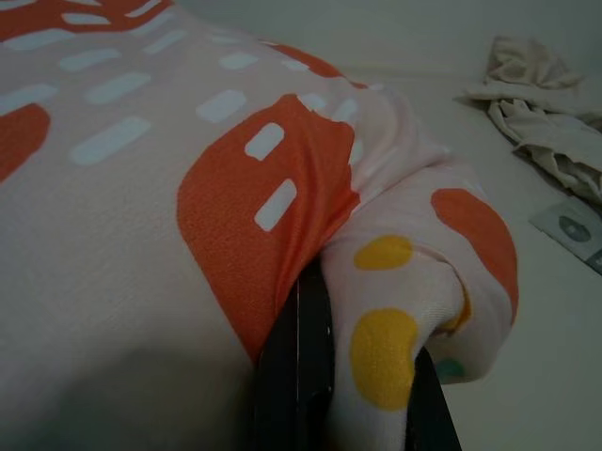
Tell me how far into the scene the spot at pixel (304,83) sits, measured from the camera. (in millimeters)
122

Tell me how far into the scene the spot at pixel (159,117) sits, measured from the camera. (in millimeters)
90

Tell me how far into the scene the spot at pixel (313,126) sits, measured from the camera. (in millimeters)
105

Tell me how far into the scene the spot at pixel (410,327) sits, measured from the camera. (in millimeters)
63

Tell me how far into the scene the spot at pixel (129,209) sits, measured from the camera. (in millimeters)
73

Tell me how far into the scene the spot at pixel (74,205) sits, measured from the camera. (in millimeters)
72

